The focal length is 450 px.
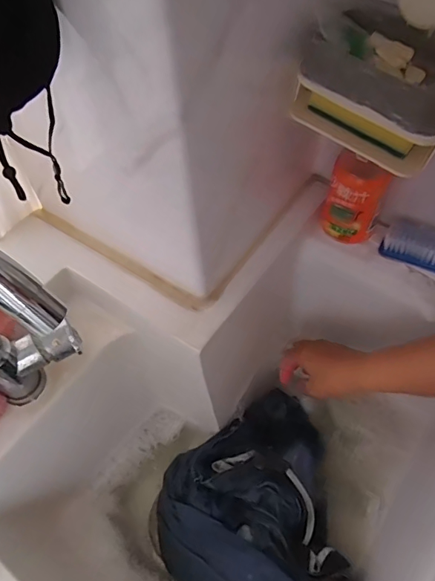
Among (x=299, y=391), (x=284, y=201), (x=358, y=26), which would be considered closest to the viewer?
(x=358, y=26)

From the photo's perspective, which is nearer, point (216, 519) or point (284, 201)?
point (216, 519)

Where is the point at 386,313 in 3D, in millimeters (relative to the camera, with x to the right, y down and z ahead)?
(198, 30, 519)

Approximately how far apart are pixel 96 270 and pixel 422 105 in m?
0.356

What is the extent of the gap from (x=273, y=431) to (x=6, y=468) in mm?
323

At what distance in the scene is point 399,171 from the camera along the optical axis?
1.282 feet

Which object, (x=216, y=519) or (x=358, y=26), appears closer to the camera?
(x=358, y=26)

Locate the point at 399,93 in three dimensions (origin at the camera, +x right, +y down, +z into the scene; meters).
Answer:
(0.133, -0.141, 0.335)

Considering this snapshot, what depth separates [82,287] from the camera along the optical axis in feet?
1.711

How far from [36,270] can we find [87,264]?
0.061 metres

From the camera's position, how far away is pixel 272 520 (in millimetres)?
475

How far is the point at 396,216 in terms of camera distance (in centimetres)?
52.7

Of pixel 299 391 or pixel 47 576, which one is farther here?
pixel 299 391

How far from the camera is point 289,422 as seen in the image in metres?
0.593

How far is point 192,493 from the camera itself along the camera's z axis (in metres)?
0.527

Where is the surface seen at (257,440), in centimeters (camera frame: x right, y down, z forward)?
(5.1, 19.5, 56.0)

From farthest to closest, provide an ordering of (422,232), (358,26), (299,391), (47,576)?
(299,391), (422,232), (47,576), (358,26)

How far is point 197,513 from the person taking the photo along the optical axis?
0.506m

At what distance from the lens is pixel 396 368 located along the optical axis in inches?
17.16

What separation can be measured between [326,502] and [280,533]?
0.094 meters

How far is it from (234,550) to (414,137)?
1.437 feet

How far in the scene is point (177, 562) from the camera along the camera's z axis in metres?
0.494

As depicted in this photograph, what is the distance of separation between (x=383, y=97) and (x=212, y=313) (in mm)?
246
